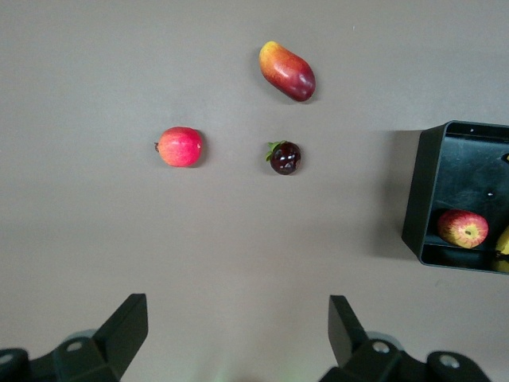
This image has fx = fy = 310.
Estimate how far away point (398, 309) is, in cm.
64.3
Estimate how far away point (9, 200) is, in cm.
65.4
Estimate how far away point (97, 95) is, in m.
0.607
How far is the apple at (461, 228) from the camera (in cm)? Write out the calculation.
Physical span ≈ 6.4 cm
Opposite edges: (456, 245), (468, 211)
Span in the image = sqrt((468 - 456)^2 + (245 - 211)^2) = 36 px
Distance from the camera = focal length * physical span / span in the image = 310 * 6.4 / 36 = 55.1 cm
